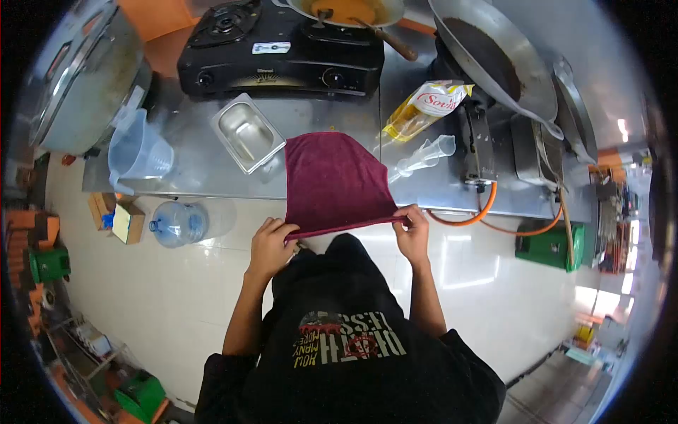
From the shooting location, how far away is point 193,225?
3.318 ft

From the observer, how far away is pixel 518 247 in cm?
148.2

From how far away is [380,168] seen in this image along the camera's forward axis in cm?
53.1

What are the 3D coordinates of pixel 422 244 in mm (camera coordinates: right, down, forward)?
(172, 66, 411)

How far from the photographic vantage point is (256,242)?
395mm

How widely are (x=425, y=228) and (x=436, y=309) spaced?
0.18m

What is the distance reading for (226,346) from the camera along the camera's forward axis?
12.75 inches

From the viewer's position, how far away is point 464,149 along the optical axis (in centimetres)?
59.8

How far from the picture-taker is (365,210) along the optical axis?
527mm

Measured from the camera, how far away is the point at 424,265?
0.41m

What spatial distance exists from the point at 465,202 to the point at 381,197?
0.29m

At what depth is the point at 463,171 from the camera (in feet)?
1.98

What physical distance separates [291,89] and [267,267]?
1.459 ft

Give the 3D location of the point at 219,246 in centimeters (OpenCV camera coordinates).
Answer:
(-77.2, 23.4, 127.3)

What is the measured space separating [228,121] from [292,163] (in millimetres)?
190

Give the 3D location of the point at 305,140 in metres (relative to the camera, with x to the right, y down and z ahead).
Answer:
(-0.079, -0.176, 0.517)
